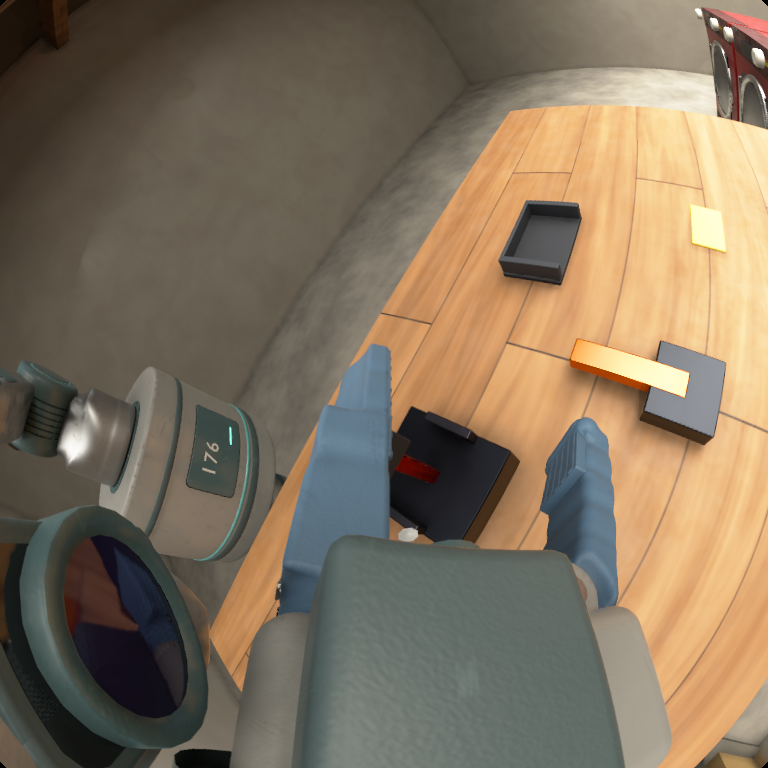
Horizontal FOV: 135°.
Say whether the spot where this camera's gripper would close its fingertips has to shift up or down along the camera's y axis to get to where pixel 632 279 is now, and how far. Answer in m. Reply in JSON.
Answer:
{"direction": "up", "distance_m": 0.126}

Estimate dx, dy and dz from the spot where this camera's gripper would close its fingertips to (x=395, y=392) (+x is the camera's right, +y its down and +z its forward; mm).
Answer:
(16, 14, 294)

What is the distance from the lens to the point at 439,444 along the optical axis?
12.58 inches

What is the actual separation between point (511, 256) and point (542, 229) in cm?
7.4

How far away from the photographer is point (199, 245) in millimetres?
1749

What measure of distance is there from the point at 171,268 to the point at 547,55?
4225mm

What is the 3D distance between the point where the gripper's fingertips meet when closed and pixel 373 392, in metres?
0.044

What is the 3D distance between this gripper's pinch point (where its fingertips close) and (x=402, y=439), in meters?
0.088

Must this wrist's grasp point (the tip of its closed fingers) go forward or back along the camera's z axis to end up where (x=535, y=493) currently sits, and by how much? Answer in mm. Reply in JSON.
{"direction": "forward", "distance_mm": 138}

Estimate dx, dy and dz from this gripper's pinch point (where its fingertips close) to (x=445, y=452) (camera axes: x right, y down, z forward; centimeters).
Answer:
(6.1, 7.0, 16.1)

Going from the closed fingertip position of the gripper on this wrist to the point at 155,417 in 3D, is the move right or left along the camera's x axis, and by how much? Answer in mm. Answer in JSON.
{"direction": "left", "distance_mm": 336}

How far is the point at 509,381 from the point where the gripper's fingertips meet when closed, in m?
0.252

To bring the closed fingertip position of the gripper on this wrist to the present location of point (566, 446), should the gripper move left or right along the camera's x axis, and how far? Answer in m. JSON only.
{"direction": "right", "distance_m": 0.085}

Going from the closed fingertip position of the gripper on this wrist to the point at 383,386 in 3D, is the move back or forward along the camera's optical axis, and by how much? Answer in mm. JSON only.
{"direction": "back", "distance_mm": 38}

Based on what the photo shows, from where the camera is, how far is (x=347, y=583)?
0.026 meters

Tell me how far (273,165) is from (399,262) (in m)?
1.220

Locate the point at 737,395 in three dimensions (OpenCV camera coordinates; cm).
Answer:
(35.9, 1.2, 18.8)

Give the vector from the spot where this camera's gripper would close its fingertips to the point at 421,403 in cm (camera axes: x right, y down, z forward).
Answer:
(4.8, 2.8, 26.2)

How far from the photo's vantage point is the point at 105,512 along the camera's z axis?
2.1 centimetres

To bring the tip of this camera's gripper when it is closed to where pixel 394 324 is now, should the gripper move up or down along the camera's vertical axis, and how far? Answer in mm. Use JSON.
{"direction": "up", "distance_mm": 90}
